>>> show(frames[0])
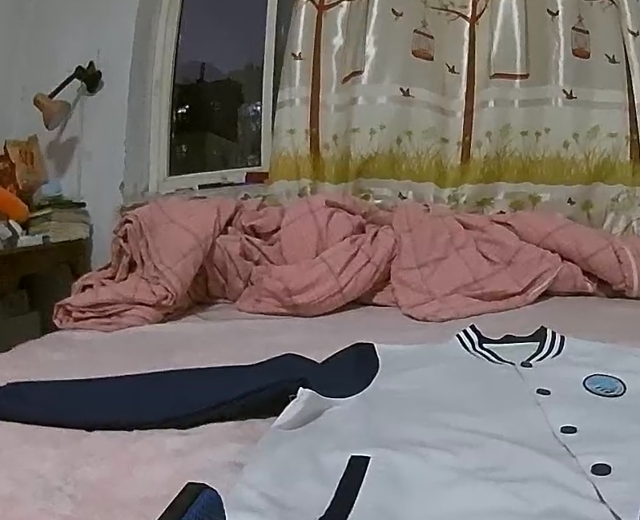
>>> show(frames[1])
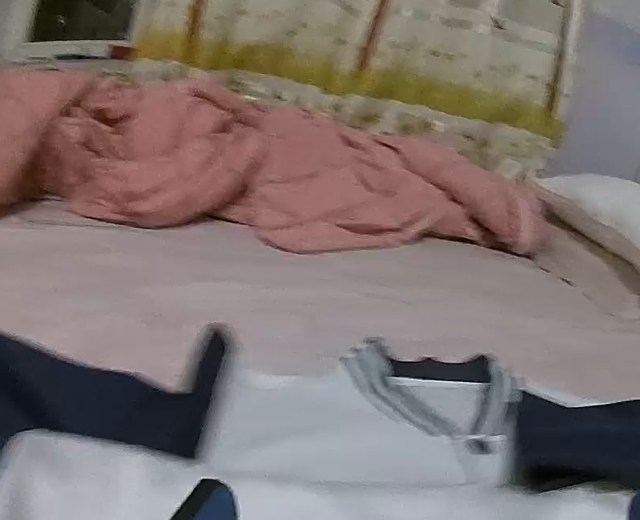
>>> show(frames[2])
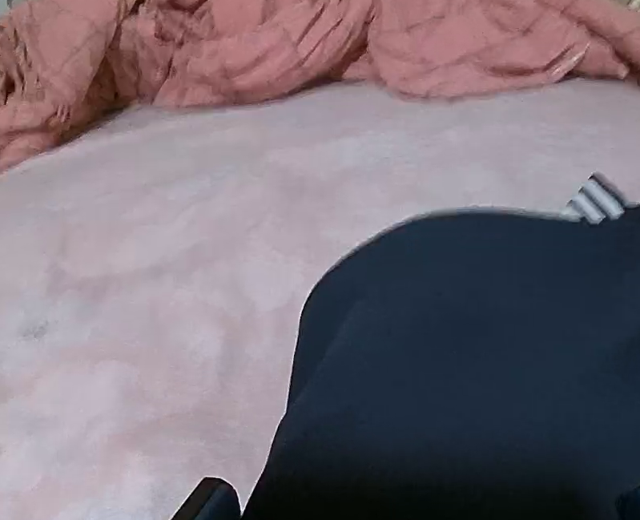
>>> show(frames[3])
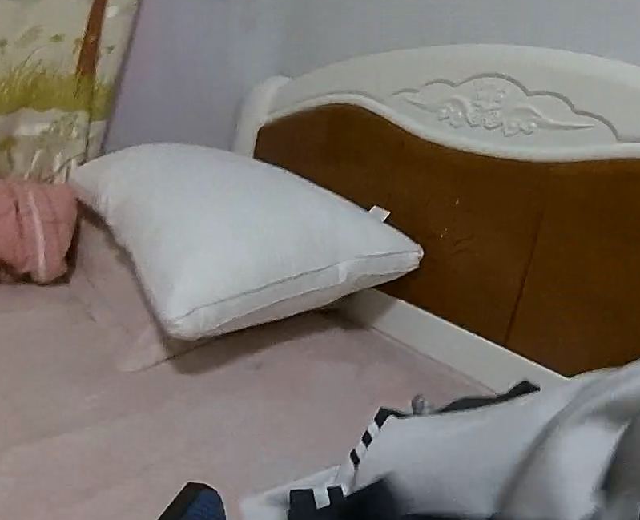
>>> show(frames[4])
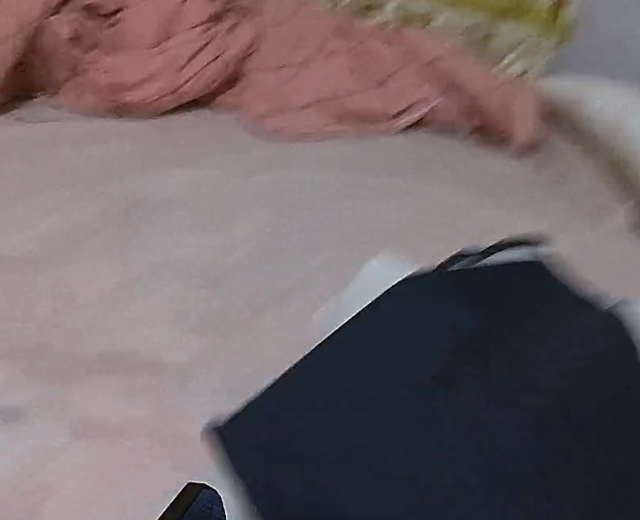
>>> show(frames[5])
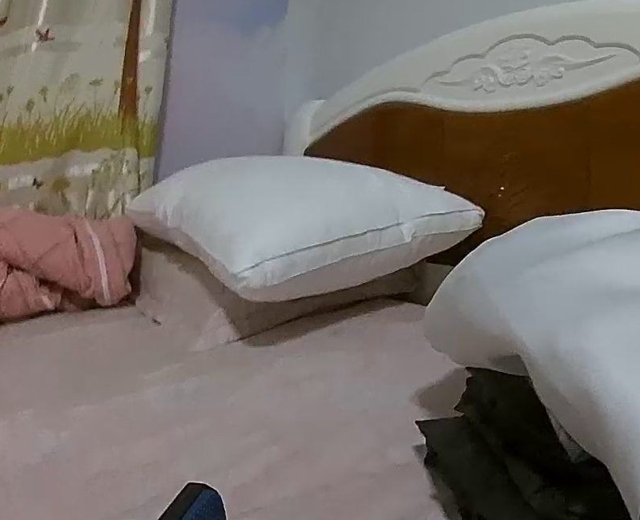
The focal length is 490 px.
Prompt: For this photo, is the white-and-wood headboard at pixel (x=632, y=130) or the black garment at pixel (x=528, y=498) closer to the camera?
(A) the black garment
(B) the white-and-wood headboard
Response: A

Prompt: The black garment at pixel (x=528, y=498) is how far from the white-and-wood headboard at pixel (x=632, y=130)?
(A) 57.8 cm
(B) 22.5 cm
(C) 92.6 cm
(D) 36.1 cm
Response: A

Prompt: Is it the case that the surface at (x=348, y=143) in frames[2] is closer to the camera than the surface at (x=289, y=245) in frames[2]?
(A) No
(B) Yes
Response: A

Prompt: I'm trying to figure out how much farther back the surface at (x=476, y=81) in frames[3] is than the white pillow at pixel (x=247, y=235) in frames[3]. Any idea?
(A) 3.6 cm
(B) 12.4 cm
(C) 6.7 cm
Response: B

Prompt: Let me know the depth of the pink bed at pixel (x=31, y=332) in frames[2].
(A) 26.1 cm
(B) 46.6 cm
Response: A

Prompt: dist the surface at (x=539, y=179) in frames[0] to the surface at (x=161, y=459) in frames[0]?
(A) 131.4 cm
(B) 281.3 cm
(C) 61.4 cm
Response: A

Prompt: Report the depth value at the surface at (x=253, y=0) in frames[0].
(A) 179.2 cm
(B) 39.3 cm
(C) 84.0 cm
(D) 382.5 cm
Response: A

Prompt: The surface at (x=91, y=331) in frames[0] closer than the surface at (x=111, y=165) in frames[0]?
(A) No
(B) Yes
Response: B

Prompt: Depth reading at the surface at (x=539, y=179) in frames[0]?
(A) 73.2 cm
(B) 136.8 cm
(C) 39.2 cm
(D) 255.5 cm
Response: B

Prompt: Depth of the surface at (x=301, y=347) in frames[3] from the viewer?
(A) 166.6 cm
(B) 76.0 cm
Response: B

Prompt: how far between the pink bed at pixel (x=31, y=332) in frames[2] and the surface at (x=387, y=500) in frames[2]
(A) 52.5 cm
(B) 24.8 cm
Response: B

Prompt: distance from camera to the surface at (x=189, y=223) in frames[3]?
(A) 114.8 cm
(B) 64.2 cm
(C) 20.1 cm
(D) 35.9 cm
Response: B

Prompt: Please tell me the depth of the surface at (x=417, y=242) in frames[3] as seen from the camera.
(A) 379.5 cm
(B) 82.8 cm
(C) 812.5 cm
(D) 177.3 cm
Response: B

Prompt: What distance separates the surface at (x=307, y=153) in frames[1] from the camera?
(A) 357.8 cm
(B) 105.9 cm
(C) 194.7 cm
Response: B

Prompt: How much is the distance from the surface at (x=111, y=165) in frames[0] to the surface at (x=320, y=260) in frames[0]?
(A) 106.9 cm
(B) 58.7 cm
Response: A

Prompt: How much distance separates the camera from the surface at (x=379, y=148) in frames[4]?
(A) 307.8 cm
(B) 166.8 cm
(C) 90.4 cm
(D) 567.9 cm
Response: C

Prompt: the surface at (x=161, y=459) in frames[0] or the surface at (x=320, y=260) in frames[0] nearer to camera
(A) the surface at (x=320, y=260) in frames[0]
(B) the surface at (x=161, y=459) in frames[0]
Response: B

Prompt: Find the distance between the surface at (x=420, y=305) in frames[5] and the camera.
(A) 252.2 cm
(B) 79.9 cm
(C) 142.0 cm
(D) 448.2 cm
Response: B

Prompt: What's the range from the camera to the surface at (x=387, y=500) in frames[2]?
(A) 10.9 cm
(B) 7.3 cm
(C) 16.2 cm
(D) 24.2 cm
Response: A

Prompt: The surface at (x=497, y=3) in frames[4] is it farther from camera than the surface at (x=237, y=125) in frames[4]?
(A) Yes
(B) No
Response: A

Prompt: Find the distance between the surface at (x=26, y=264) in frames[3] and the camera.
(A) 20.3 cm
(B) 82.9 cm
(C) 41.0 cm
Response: B

